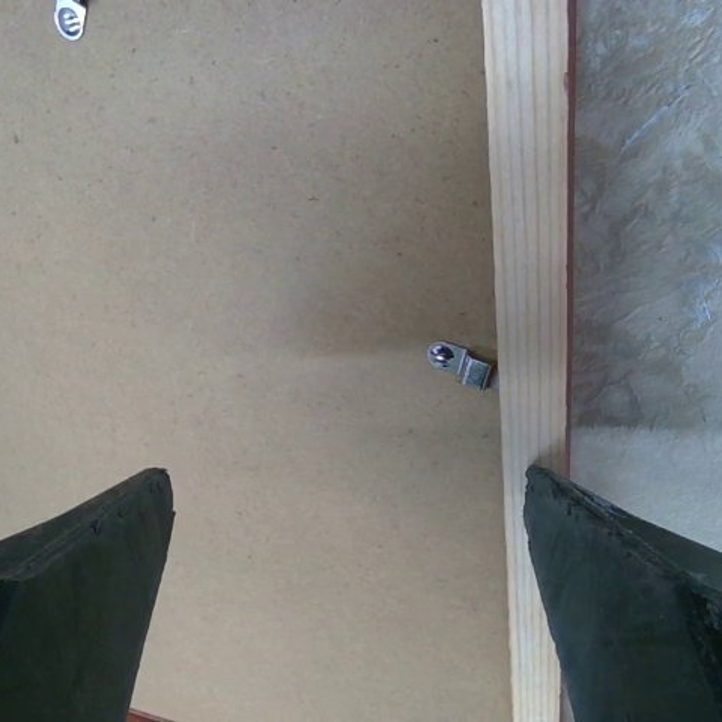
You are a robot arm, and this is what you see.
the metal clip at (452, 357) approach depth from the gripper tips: 3 centimeters
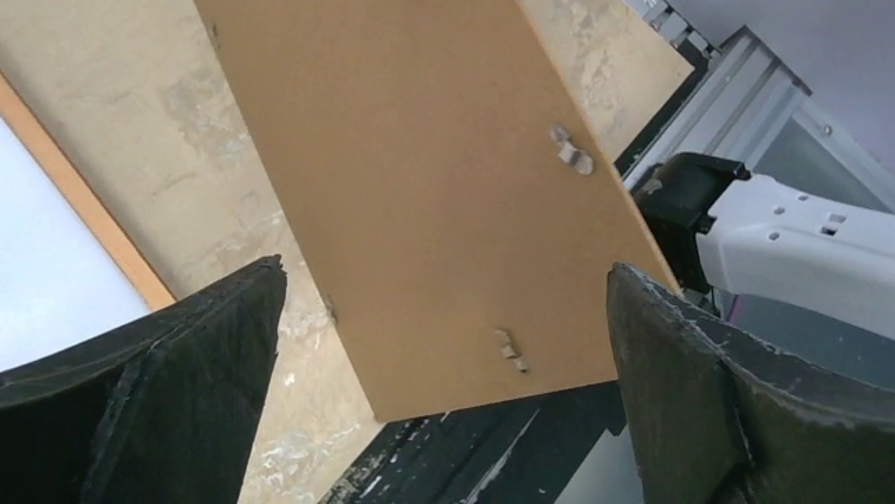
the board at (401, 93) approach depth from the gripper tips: 13 centimeters
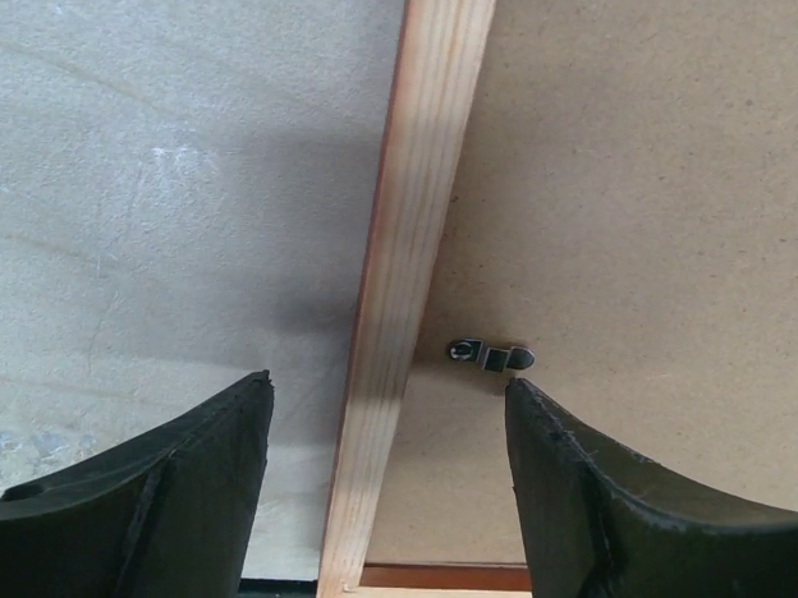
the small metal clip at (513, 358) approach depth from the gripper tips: 1 centimeter
